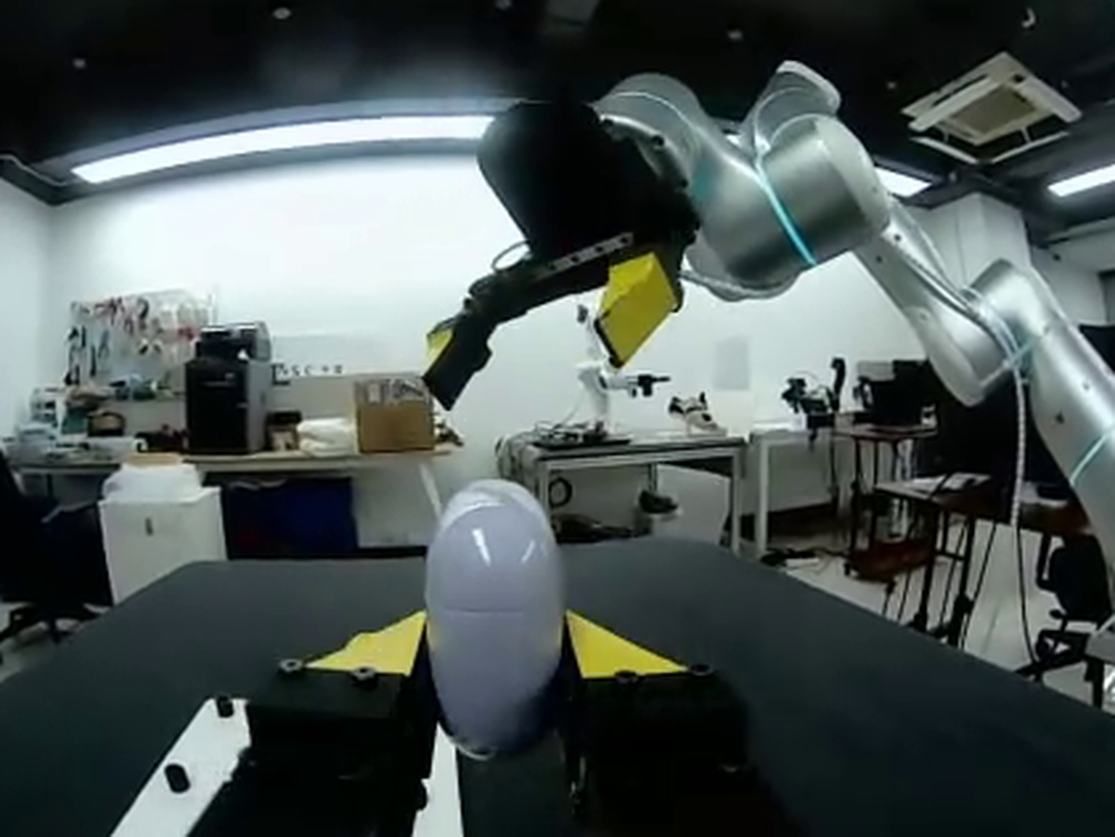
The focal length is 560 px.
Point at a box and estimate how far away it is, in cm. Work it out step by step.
Position in the image: (393, 403)
Opposite edges: (390, 374), (396, 451)
Size in the image = sqrt((396 - 390)^2 + (451 - 374)^2) = 77 px
Physical size ≈ 34.1 cm
Distance from the camera = focal length * physical size / size in the image = 560 * 34.1 / 77 = 248.0 cm
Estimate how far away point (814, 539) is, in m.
3.064
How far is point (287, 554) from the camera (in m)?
2.565
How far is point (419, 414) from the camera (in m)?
2.465
